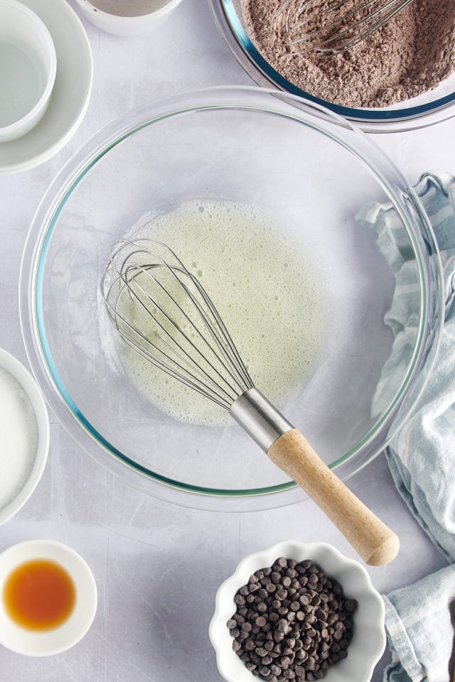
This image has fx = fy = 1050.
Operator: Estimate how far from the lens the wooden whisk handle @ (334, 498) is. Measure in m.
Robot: About 0.547 m
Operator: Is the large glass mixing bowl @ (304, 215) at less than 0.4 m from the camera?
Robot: No
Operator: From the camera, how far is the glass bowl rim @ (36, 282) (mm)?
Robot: About 644 mm
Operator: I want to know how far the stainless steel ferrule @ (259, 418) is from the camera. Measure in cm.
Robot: About 58.0 cm
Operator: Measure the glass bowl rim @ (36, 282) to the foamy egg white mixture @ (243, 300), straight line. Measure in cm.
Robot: About 12.9 cm
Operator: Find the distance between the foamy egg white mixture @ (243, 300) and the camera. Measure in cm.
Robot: About 66.1 cm
